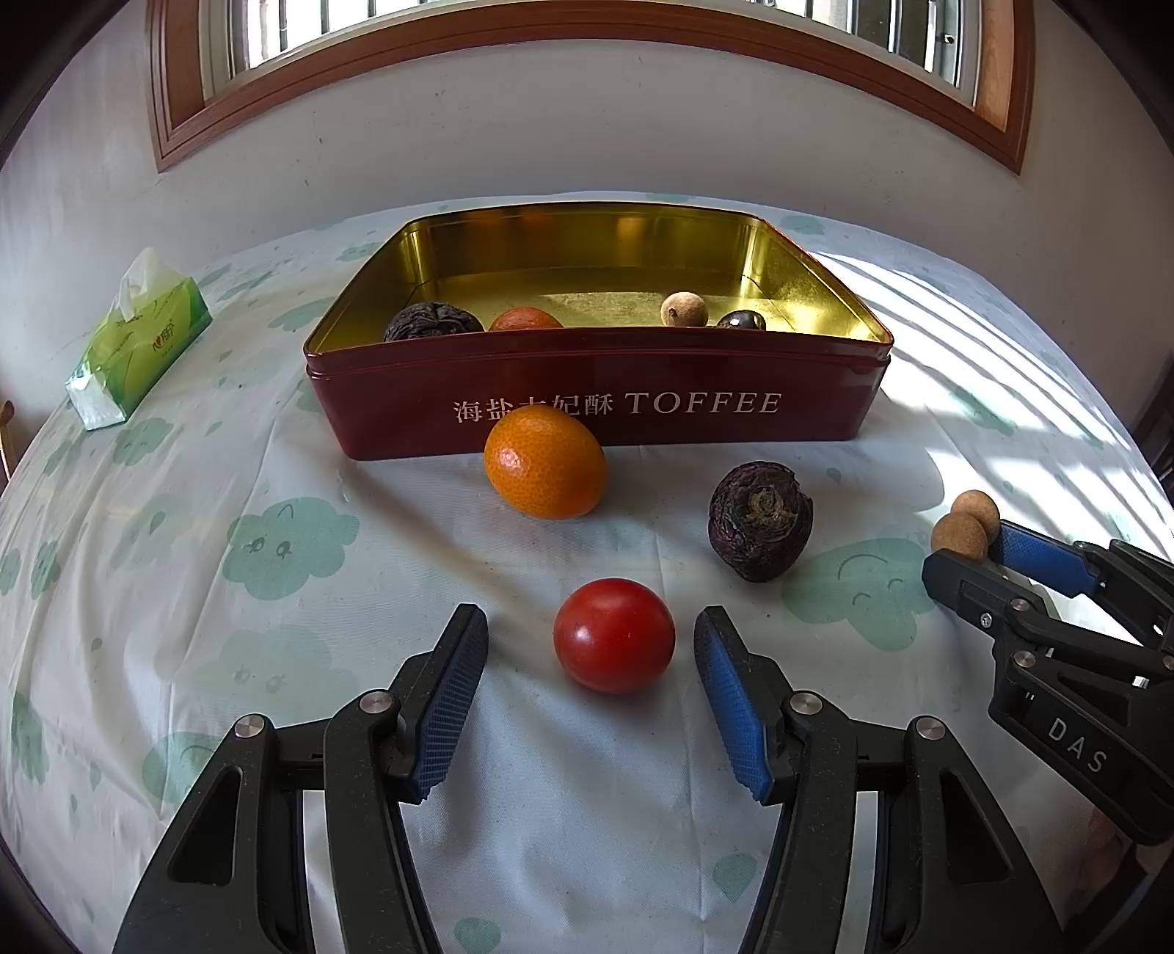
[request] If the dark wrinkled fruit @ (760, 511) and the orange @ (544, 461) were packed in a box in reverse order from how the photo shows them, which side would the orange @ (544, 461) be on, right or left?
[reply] right
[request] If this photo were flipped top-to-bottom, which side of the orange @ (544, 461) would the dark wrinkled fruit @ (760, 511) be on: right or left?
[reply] right
